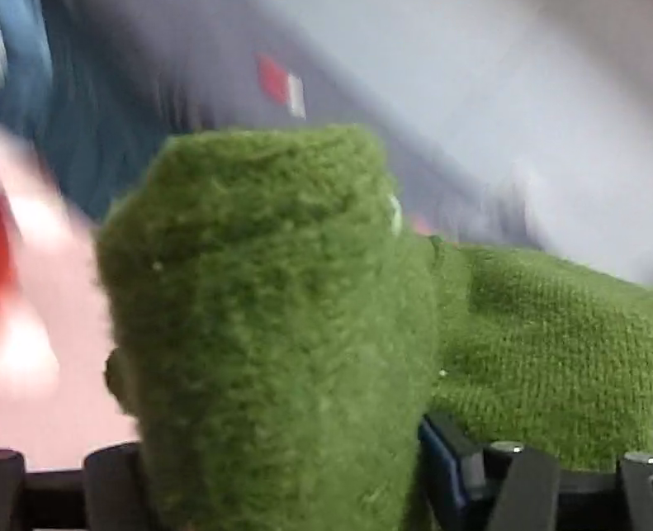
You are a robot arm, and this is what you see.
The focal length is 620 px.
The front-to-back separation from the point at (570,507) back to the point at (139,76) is 3.1 feet.
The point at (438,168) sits 4.7 feet from the camera.
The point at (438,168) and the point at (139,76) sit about 2.4 feet from each other.
